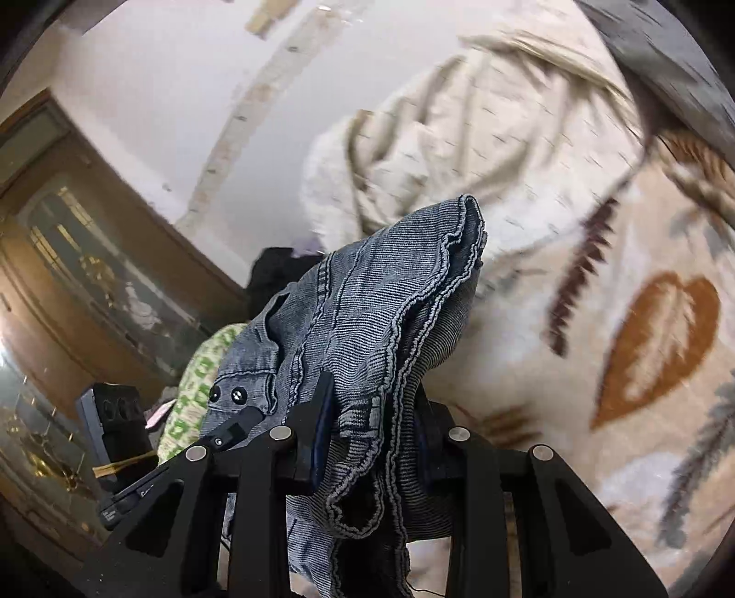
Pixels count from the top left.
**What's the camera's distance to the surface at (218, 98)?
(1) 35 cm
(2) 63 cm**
2

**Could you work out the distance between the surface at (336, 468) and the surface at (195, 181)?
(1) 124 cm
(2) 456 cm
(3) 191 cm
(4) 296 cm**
1

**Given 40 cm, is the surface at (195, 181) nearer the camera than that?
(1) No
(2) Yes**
1

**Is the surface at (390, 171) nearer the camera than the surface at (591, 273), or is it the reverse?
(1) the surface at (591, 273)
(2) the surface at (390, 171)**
1

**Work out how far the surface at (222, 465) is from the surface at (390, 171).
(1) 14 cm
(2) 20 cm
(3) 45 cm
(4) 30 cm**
3

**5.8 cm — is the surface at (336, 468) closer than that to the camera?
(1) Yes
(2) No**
2

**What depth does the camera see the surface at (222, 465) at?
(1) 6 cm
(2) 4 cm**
1

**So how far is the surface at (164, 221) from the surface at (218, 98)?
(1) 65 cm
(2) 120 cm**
1

